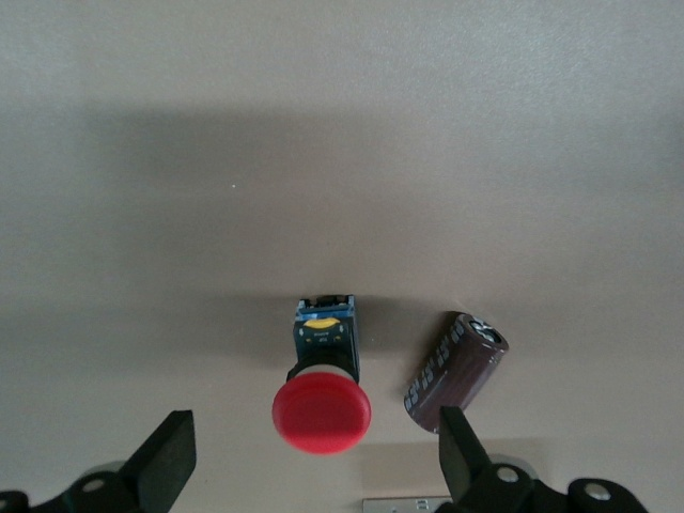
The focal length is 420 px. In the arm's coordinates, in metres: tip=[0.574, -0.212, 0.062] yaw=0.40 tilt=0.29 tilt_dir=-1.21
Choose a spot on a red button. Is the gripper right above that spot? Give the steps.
Red button: at (322, 408)
Spot straight below the gripper: (319, 417)
Error right in the picture ≈ 0.001 m
Error up in the picture ≈ 0.008 m
Picture right, in the arm's axes = (cos(yaw), sin(yaw)) = (cos(0.40), sin(0.40)) = (0.921, 0.389)
Picture up, in the arm's axes = (-sin(yaw), cos(yaw)) = (-0.389, 0.921)
Move = error right × picture right + error up × picture up = 0.001 × (0.921, 0.389) + 0.008 × (-0.389, 0.921) = (-0.002, 0.008) m
New position = tip + move = (0.574, -0.212) + (-0.002, 0.008) = (0.572, -0.204) m
Distance to move = √((-0.002)² + 0.008²) = 0.008 m
Lined up (within 0.02 m)? 0.008 < 0.02, so yes
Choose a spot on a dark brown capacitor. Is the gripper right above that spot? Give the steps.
Dark brown capacitor: at (471, 347)
Spot straight below the gripper: (319, 417)
Error right in the picture ≈ 0.073 m
Error up in the picture ≈ 0.001 m
Picture right, in the arm's axes = (cos(yaw), sin(yaw)) = (cos(0.40), sin(0.40)) = (0.921, 0.389)
Picture up, in the arm's axes = (-sin(yaw), cos(yaw)) = (-0.389, 0.921)
Move = error right × picture right + error up × picture up = 0.073 × (0.921, 0.389) + 0.001 × (-0.389, 0.921) = (0.067, 0.029) m
New position = tip + move = (0.574, -0.212) + (0.067, 0.029) = (0.641, -0.183) m
Distance to move = √(0.067² + 0.029²) = 0.073 m
Lined up (within 0.02 m)? 0.073 ≥ 0.02, so no
